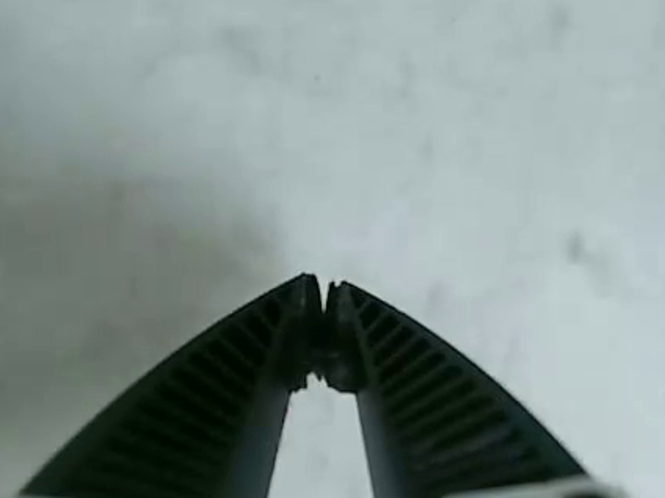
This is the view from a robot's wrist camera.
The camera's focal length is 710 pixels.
**Question:** Hey, which is nearer the camera, the point at (193, 158) or the point at (215, 393)?
**Answer:** point at (215, 393)

**Question:** Is it the case that the point at (231, 487) lies farther from the camera than the point at (102, 194)? Write 1 for yes and 0 for no.
**Answer:** 0

**Question:** Less than 70 millimetres from the camera: is that where the point at (425, 323) is? Write 1 for yes and 0 for no.
**Answer:** 0

**Question:** Tell me the distance from the viewpoint to the point at (375, 18). In millimetres, please. Digits only.
**Answer:** 155

**Question:** I want to know how far the point at (256, 262) is from the camera. In millimetres, please. Digits only.
**Answer:** 148

